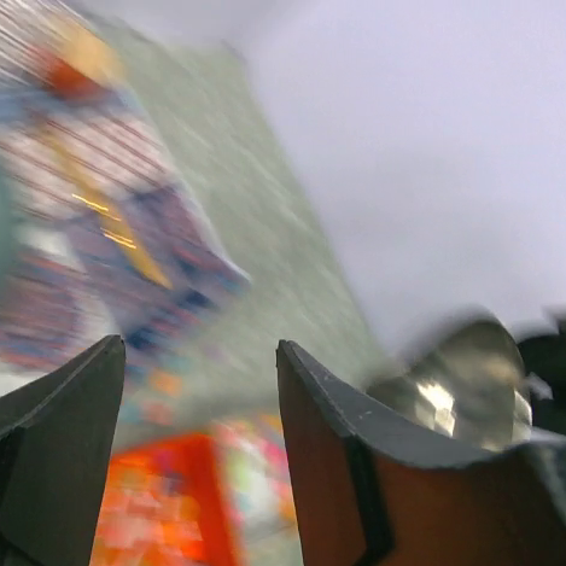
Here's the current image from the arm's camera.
How much left-right adjustment before the fingers are lined up with the silver scoop at pixel (464, 391)?
Answer:
right 13.6 cm
Teleop check — nudging the hand 2 cm forward, would it still be short of the silver scoop at pixel (464, 391)? Yes or no?
Answer:
yes
